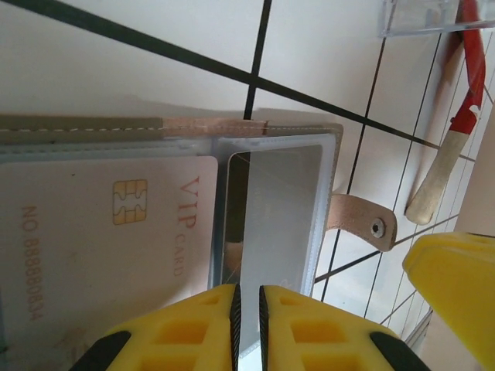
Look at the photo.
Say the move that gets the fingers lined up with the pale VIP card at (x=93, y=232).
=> Go 0.037 m to the left and 0.031 m up.
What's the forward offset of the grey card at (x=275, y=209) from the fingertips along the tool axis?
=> Estimated 0.036 m.
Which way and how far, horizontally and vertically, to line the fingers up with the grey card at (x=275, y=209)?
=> Approximately 0.010 m to the right and 0.011 m up.
